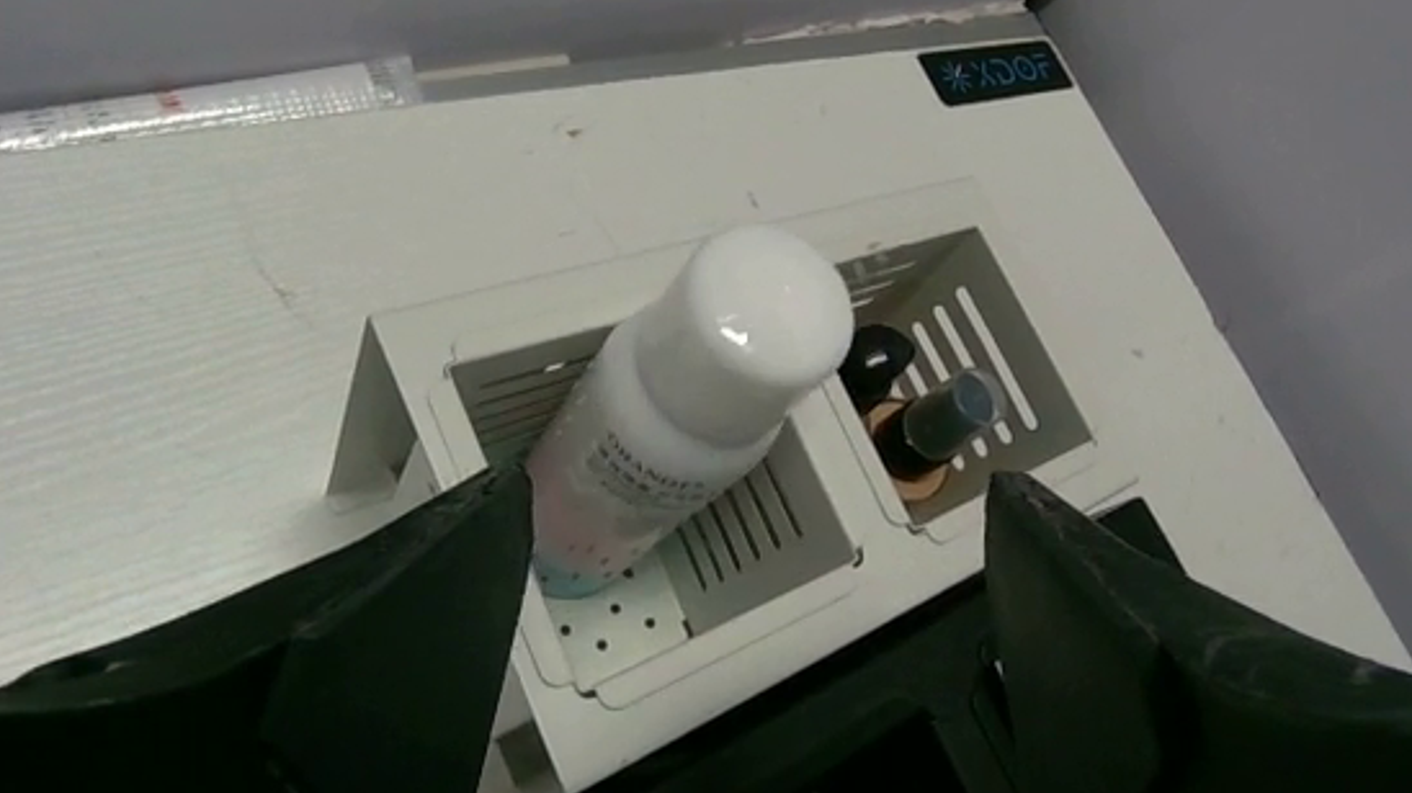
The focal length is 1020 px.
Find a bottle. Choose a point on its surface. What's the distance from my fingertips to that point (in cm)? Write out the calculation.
Where the fingertips would meet: at (753, 491), depth ≈ 14.9 cm
Bottle: at (686, 395), depth ≈ 19.7 cm
Forward = object depth - fingertip depth = 19.7 - 14.9 = 4.8 cm
Right of the fingertips ≈ -1.5 cm
Down from the fingertips ≈ -1.3 cm
Distance = √(forward² + right² + down²) = √(4.8² + (-1.5)² + (-1.3)²) = 5.2 cm
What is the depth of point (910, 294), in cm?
33.5
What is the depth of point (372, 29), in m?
0.380
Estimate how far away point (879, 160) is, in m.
0.489
